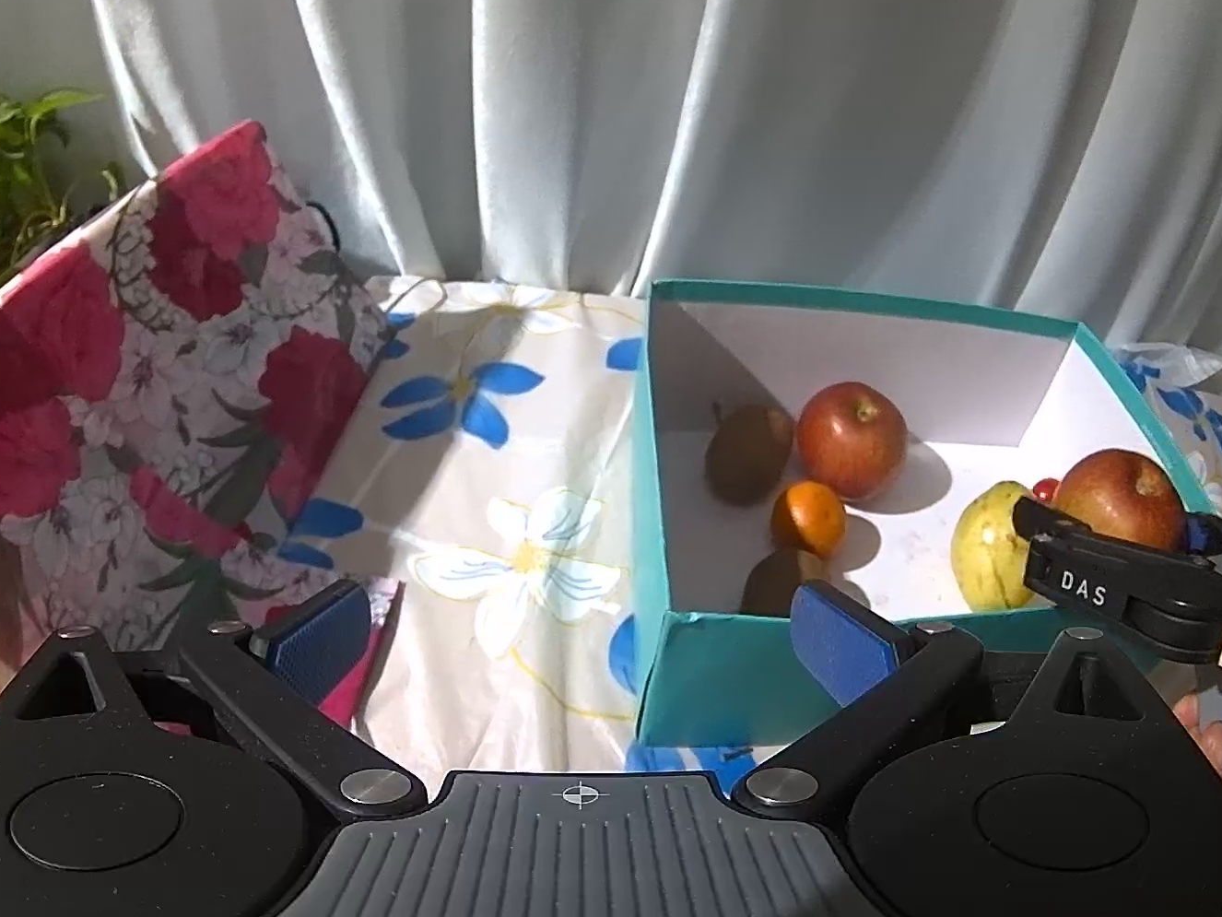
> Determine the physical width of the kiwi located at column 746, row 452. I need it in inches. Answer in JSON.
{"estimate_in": 1.8}
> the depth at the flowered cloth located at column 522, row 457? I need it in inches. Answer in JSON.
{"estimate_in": 16.0}
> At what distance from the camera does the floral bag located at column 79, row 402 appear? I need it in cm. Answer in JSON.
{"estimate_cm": 26.2}
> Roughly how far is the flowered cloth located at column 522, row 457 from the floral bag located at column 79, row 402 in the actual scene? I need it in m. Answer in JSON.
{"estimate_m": 0.249}
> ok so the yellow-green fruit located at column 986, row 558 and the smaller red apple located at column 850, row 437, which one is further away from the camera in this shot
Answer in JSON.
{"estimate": "smaller red apple"}
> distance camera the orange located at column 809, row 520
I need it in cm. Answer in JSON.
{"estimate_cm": 32.8}
